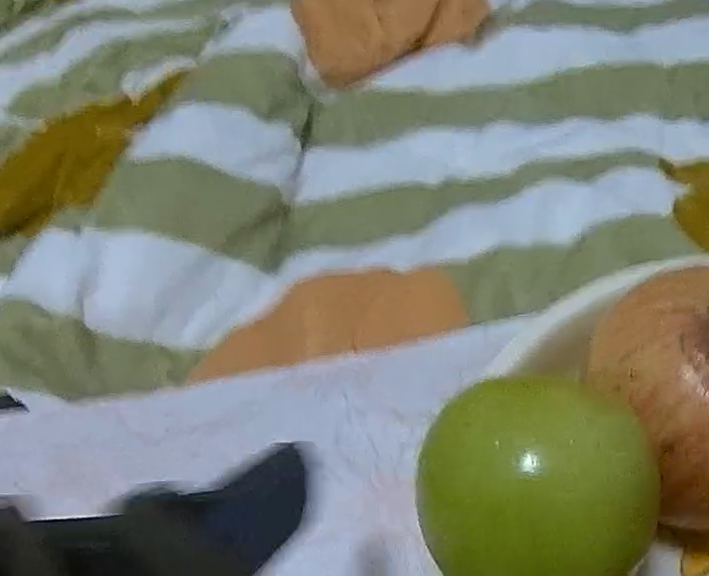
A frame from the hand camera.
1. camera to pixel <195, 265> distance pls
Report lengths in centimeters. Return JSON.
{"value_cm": 50.1}
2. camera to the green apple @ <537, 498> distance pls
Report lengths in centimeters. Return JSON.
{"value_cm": 13.9}
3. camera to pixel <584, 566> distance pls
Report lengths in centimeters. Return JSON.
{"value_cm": 14.0}
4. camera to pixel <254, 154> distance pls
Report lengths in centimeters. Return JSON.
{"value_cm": 58.0}
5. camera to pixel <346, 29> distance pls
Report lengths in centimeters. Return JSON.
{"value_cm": 69.0}
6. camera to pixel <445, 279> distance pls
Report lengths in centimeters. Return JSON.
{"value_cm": 46.7}
